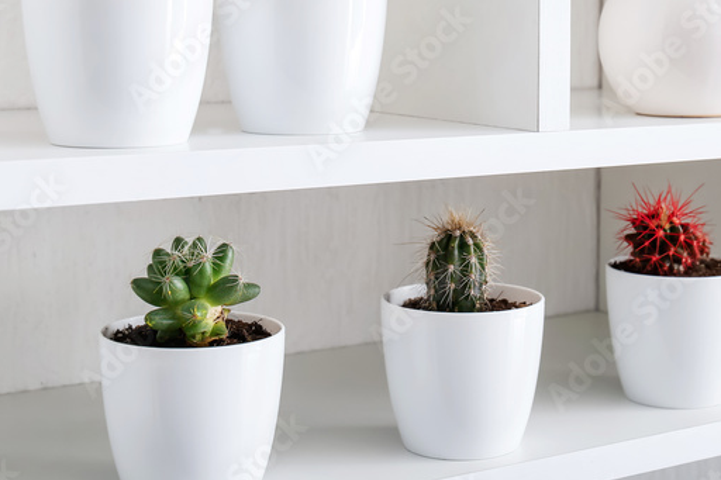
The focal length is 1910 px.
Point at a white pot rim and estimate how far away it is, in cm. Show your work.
Pixel: (235, 313)
Edges: (103, 327), (280, 332)
Span in pixels = sqrt((280 - 103)^2 + (332 - 327)^2) = 177 px
True span: about 7.9 cm
Depth = focal length * true span / span in pixels = 1910 * 7.9 / 177 = 85.2 cm
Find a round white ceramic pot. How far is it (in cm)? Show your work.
Pixel: (192, 418)
Edges: (118, 477), (283, 344)
Span in pixels = sqrt((283 - 118)^2 + (477 - 344)^2) = 212 px
True span: about 8.9 cm
Depth = focal length * true span / span in pixels = 1910 * 8.9 / 212 = 80.2 cm
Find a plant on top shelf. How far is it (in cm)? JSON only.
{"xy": [689, 20], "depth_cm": 94.9}
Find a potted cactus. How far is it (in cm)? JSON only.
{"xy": [114, 19], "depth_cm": 77.2}
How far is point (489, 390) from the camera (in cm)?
87.1
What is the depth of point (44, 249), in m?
0.962
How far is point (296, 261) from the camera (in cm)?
105.2
